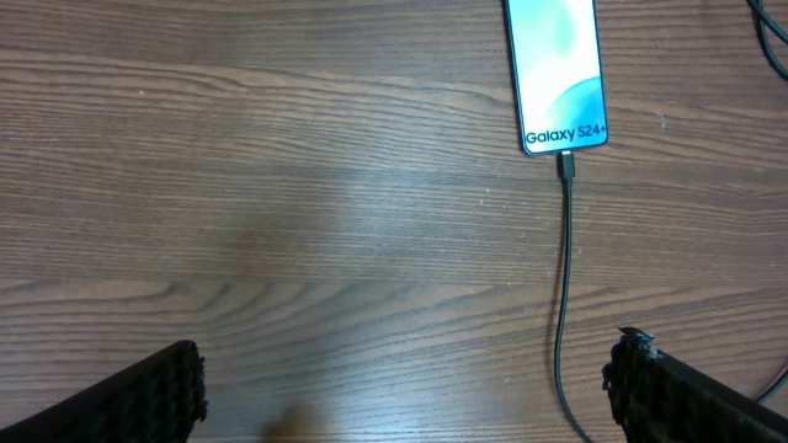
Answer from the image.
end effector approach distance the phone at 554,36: 28.6 cm.
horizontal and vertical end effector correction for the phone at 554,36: Right: 13.0 cm; up: 6.6 cm.
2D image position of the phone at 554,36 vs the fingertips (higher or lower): Higher.
